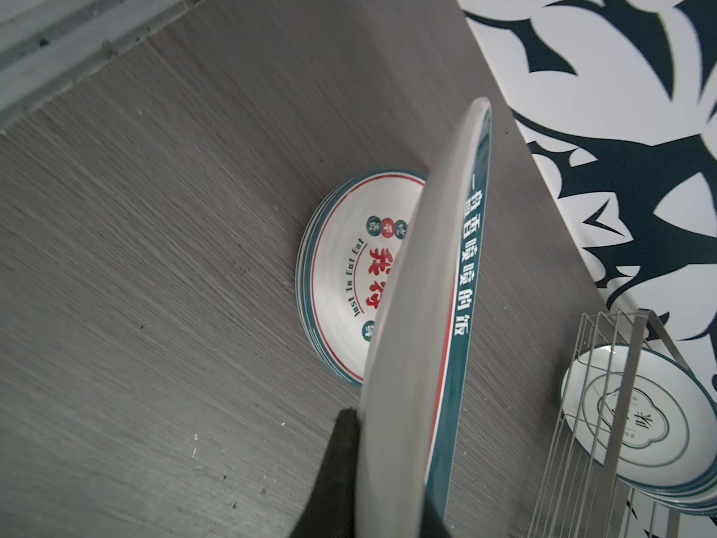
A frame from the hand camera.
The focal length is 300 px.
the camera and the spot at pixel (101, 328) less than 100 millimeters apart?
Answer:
no
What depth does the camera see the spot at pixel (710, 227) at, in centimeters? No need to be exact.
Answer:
Maybe 43 centimeters.
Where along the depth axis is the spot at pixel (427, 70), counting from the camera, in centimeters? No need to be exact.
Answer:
About 36 centimeters from the camera.
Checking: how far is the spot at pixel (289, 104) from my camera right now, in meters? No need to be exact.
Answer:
About 0.27 meters.
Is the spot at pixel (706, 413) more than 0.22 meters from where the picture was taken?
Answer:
yes
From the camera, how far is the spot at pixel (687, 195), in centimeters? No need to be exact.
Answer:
The spot at pixel (687, 195) sits about 42 centimeters away.
